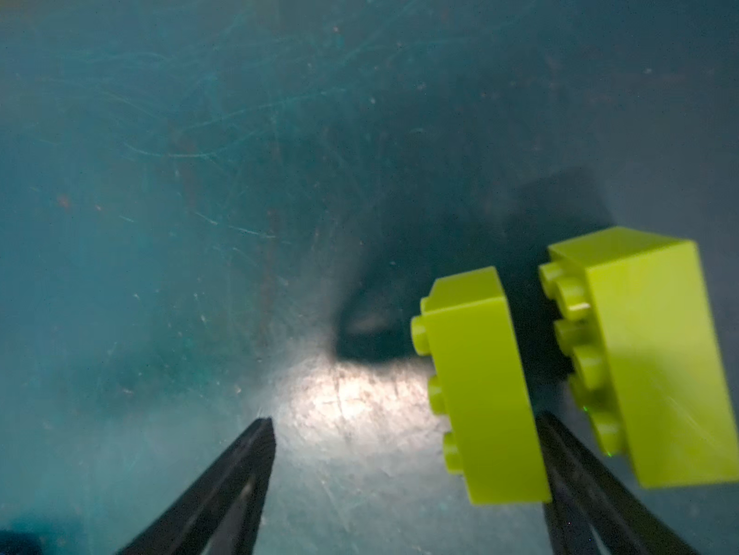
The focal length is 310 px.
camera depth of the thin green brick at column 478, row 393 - 0.07 m
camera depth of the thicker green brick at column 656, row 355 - 0.06 m
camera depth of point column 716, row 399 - 0.06 m
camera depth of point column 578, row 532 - 0.08 m
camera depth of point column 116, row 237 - 0.14 m
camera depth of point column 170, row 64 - 0.11 m
